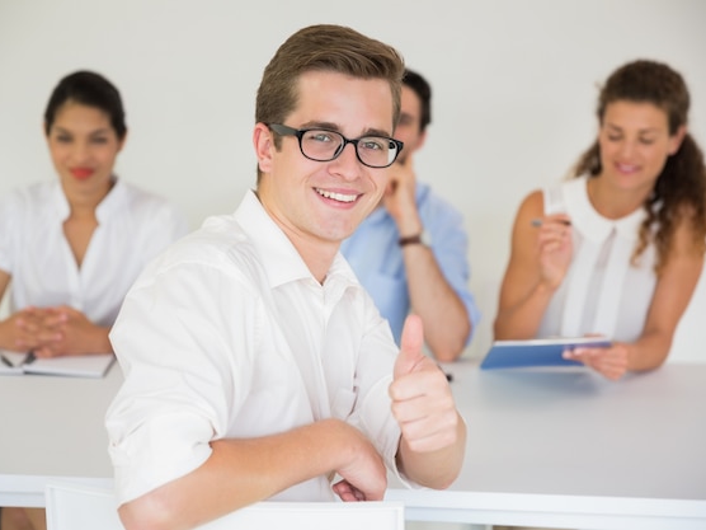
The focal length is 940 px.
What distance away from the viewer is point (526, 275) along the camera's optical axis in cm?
271

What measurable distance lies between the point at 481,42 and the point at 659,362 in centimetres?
173

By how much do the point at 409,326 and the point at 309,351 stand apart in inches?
10.6

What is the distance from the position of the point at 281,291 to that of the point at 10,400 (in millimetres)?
873

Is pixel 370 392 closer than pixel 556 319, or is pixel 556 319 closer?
pixel 370 392

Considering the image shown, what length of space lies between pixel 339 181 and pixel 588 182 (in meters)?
1.61

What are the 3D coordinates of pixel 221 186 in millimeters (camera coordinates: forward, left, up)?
(3756, 526, 315)

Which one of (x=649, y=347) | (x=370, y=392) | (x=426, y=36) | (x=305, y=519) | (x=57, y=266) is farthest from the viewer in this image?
(x=426, y=36)

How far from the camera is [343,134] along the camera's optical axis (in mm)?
1348

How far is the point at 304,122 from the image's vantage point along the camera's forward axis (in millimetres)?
1352

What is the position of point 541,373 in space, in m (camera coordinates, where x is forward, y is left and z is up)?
(2.37, -0.47, -0.27)

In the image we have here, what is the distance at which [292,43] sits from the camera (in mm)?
1391

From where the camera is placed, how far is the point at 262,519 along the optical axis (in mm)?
1082

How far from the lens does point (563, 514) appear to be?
1537 millimetres

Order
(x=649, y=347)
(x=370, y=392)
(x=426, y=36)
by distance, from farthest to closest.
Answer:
(x=426, y=36)
(x=649, y=347)
(x=370, y=392)

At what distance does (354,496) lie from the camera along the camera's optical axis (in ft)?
4.47

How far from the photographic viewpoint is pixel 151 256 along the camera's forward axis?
9.61ft

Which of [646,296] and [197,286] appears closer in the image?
[197,286]

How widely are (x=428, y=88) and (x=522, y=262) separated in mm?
615

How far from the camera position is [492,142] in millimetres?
3806

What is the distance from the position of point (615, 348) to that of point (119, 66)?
2378mm

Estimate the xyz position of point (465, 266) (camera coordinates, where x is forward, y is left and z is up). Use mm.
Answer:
(2909, -347, -4)

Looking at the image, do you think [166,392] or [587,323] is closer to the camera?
[166,392]
